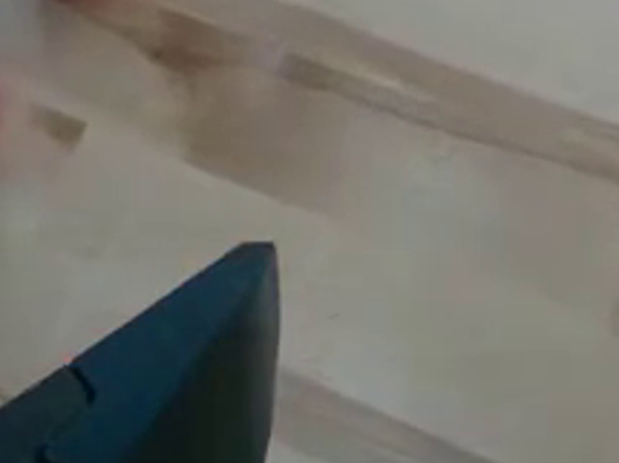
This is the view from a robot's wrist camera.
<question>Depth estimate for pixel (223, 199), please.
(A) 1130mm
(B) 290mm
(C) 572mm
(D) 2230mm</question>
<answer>B</answer>
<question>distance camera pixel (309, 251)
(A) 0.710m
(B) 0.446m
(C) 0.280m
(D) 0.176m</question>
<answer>C</answer>
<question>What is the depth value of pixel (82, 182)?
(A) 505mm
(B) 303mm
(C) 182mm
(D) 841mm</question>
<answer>B</answer>
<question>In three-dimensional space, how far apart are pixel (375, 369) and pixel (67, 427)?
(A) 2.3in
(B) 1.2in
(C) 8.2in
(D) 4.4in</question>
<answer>C</answer>
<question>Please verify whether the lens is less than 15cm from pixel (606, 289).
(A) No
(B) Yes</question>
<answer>A</answer>
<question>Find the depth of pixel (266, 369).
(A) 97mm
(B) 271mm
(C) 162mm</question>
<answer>A</answer>
